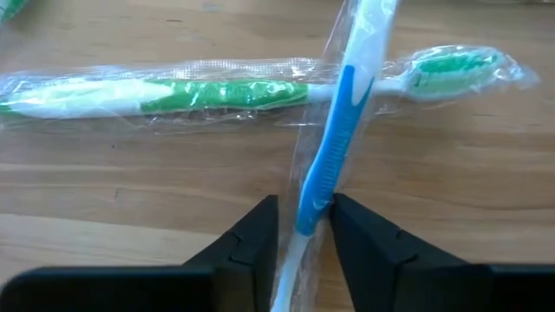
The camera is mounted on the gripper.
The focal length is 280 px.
Out of the blue-handled toothbrush @ (334, 147) and point (149, 222), closest to the camera is the blue-handled toothbrush @ (334, 147).
Relative to the camera, the green-handled toothbrush @ (218, 94) sits at a depth of 9.7 centimetres.
Relative to the camera, point (232, 33) sits at a depth of 10.5 centimetres.
Point (177, 161) appears at a camera distance of 10.8 centimetres.
